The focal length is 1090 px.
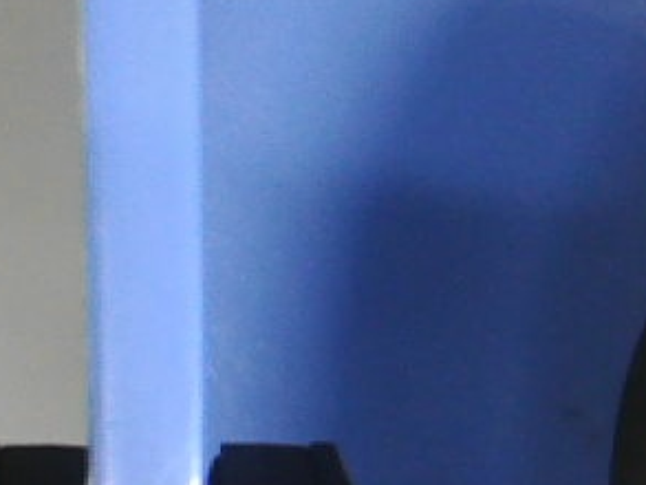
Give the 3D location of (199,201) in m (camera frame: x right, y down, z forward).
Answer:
(-0.013, -0.004, 0.112)

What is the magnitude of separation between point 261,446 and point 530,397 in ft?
0.244

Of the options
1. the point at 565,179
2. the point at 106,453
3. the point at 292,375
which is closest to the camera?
the point at 106,453

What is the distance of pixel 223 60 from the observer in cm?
15.7

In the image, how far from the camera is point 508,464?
6.64 inches

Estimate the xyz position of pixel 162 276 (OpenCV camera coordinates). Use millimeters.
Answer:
(-16, 3, 107)

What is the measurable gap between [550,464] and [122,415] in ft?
0.311

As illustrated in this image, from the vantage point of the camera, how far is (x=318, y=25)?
0.159 meters

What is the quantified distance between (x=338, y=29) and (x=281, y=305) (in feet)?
0.137

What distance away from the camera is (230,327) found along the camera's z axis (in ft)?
0.489

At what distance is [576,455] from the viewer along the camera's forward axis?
17.9 centimetres

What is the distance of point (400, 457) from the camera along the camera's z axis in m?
0.156

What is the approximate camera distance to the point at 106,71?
0.109 metres

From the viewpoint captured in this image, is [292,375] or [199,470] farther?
[292,375]

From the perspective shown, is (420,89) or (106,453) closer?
(106,453)

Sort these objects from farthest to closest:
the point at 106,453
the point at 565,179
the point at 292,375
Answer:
the point at 565,179 → the point at 292,375 → the point at 106,453

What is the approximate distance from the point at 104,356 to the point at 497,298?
0.082m

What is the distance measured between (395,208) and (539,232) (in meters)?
0.027

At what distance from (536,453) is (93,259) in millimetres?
91

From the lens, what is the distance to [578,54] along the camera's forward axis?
185mm

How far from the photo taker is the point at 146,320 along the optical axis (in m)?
0.104

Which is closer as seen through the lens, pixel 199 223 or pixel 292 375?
pixel 199 223

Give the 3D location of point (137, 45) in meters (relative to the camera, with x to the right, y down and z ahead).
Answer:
(-0.019, -0.020, 0.110)
